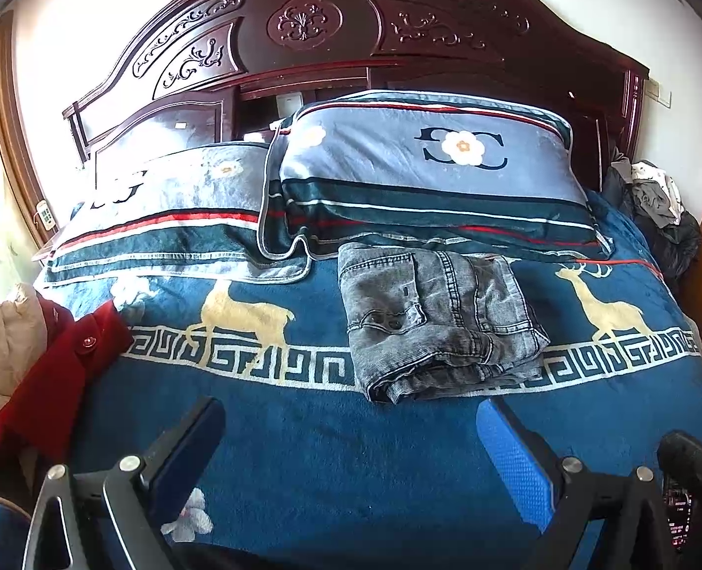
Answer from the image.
Depth estimate for pixel column 338, row 297, please. I need it in millimeters.
Answer: Approx. 425 mm.
How much farther away does pixel column 210, row 128 sit than the blue blanket near column 335, row 444, in millimeters?
Answer: Approx. 461 mm.
How far is pixel column 535, row 393 from me, looking through this camera, in millimeters?
Answer: Approx. 287 mm.
Assess if pixel column 354, row 428 is at a larger distance from the camera than pixel column 153, row 295. Reply YES or NO.
Answer: NO.
From where this photo was taken, how far away is pixel column 117, row 344, in millimeters?
Answer: Approx. 355 mm.
Depth estimate for pixel column 357, row 185, please. I need it in millimeters.
Answer: Approx. 524 mm.
